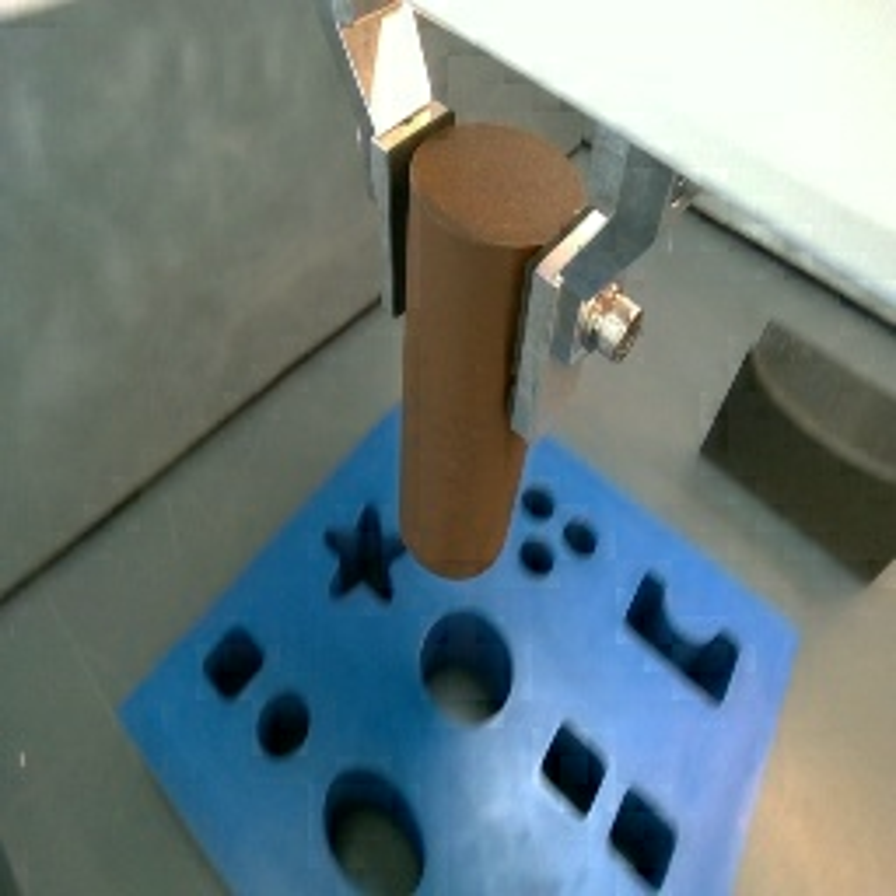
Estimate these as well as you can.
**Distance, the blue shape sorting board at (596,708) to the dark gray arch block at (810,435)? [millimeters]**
205 mm

